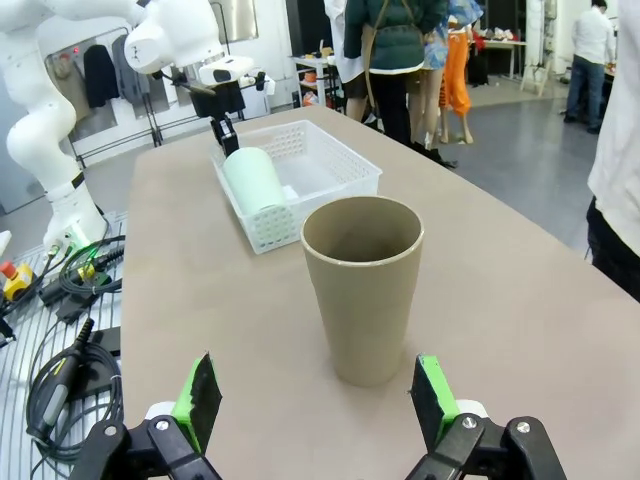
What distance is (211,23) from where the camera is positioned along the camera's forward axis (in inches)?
19.19

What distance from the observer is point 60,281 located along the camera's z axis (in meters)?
0.666

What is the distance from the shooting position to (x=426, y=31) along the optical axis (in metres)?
1.805

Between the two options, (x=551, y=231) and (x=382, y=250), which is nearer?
(x=382, y=250)

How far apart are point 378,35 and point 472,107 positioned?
251.9 cm

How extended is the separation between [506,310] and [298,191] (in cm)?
40.1

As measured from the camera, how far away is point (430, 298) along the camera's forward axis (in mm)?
402

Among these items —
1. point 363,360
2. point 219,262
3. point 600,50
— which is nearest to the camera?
point 363,360

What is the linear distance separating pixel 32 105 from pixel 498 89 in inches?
208.37

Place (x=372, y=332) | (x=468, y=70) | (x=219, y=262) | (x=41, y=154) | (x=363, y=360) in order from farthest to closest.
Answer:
(x=468, y=70) → (x=41, y=154) → (x=219, y=262) → (x=363, y=360) → (x=372, y=332)

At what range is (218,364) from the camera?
358 millimetres

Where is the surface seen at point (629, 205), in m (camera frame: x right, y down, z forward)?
(0.546, -0.087, 0.473)

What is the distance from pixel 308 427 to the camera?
0.296m

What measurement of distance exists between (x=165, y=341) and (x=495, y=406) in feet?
1.176

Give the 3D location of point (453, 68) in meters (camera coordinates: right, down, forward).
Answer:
(1.023, -1.455, 2.450)

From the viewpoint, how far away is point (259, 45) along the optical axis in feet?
11.824

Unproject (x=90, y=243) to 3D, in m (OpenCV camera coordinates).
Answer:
(-0.592, -0.028, 0.791)

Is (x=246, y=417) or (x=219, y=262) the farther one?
(x=219, y=262)

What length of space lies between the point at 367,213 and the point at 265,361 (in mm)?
184

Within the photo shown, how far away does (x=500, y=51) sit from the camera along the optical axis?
4.559 meters

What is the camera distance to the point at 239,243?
0.527 m

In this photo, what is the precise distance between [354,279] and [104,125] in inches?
165.86

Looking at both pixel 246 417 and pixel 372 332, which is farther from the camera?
pixel 246 417
